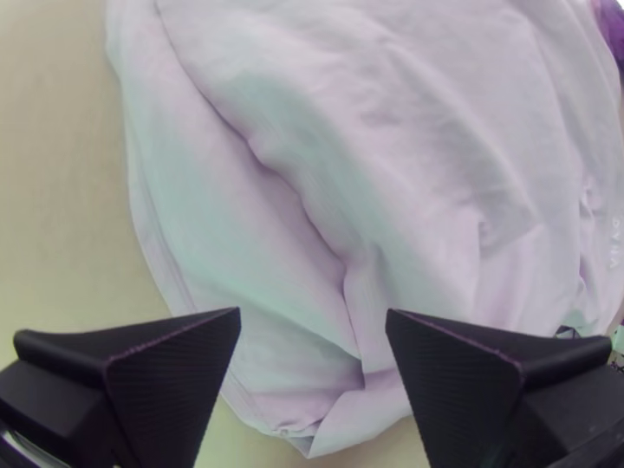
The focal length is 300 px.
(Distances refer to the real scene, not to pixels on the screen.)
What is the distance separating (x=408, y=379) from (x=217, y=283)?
5.18 inches

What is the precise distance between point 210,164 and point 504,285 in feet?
0.79

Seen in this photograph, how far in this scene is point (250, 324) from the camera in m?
0.19

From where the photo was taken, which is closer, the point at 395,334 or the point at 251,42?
the point at 395,334

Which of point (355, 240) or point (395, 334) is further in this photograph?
point (355, 240)

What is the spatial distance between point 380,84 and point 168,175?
147 millimetres

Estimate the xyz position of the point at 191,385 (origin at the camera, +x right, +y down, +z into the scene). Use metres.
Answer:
(-0.033, 0.042, 0.070)

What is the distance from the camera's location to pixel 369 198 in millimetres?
164

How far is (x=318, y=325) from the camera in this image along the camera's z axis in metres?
0.18

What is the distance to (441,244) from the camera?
0.557 feet

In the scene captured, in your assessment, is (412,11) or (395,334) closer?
(395,334)

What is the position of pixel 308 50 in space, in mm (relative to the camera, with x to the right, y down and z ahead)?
(-2, -116, 164)

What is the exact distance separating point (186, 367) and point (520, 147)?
0.895 feet

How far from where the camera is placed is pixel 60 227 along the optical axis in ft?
0.53

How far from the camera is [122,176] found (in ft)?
0.54

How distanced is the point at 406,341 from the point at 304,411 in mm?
163

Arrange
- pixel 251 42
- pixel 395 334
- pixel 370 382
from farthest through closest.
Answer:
pixel 370 382
pixel 251 42
pixel 395 334

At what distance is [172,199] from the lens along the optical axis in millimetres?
169

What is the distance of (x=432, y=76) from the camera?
0.594ft

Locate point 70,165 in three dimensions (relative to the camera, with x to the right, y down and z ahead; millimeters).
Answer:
(-170, -49, 156)

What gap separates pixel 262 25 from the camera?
161mm

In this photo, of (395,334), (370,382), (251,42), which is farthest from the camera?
(370,382)

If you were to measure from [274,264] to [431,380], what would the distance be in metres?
0.12
